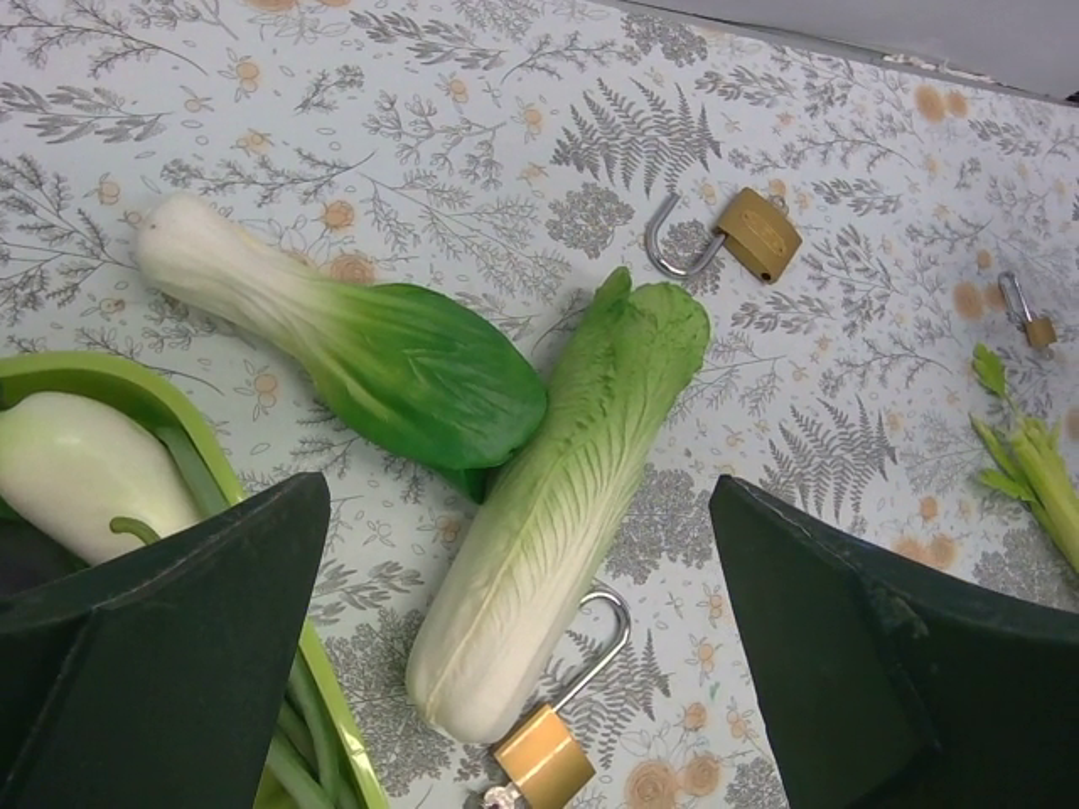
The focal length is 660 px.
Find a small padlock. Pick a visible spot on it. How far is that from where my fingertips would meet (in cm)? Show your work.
Where the fingertips would meet: at (520, 490), depth ≈ 14.9 cm
Small padlock: at (1039, 329), depth ≈ 64.6 cm
Ahead = object depth − fingertip depth = 64.6 − 14.9 = 49.7 cm
Right of the fingertips ≈ 50.9 cm
Down from the fingertips ≈ -9.8 cm
Straight-line distance = √(ahead² + right² + down²) = √(49.7² + 50.9² + (-9.8)²) = 71.8 cm
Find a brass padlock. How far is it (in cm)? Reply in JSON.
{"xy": [754, 228], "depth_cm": 52.3}
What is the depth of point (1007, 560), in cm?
59.2
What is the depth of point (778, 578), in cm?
11.3
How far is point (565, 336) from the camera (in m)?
0.47
